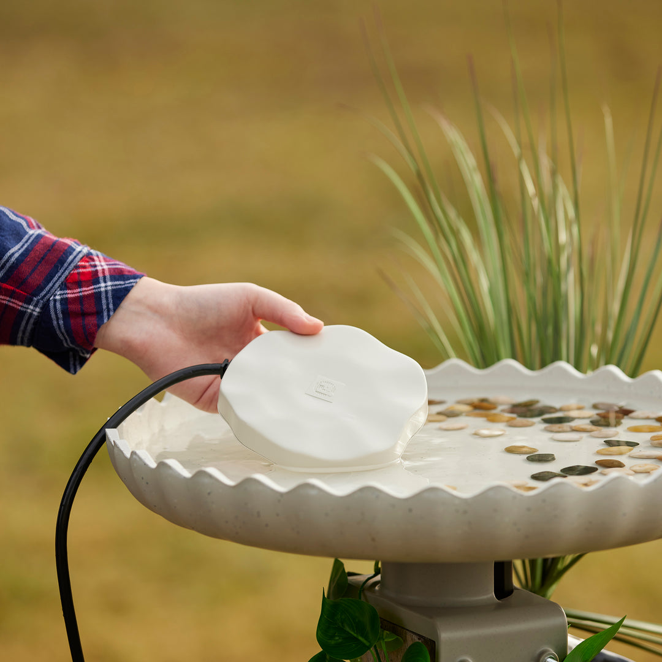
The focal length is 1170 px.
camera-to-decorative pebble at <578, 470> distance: 94.3 cm
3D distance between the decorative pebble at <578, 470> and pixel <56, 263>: 52.8 cm
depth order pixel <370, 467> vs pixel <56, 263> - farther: Pixel <56, 263>
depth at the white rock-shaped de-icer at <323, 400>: 98.9 cm
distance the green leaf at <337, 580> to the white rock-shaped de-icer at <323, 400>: 19.2 cm
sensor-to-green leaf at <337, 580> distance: 107.5 cm
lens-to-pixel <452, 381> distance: 129.7 cm
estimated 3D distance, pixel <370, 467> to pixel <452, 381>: 35.1 cm
